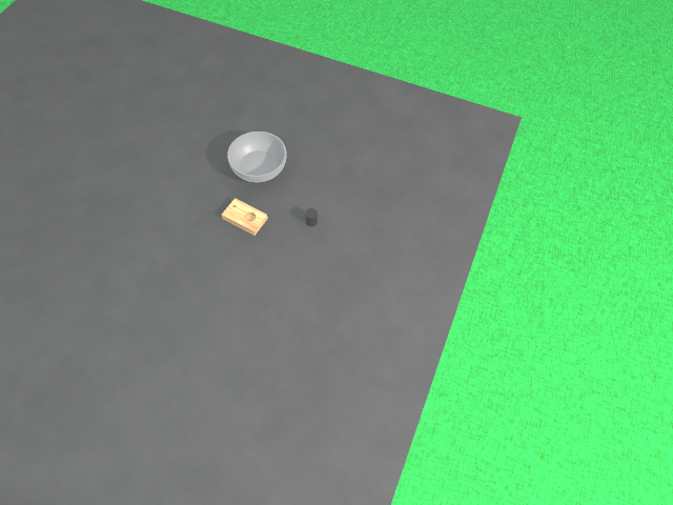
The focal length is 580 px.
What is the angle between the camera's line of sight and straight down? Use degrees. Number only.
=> 31
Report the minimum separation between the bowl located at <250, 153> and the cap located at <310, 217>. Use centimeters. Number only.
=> 9.5
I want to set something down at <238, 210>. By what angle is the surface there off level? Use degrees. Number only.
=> 1
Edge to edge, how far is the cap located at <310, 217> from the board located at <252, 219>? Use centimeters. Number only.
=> 6.9
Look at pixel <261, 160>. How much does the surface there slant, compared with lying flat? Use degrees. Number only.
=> 0
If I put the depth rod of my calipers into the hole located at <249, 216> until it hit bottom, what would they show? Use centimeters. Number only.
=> 0.9
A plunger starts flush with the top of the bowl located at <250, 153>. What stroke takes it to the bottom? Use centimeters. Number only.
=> 3.4
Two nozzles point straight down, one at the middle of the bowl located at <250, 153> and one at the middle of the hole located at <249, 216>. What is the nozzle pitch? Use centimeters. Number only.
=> 12.3
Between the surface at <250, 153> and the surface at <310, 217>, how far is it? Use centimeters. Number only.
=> 20.0
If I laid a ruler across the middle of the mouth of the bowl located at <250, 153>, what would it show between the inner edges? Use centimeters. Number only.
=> 10.3
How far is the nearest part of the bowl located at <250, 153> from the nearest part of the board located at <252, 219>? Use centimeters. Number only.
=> 3.9
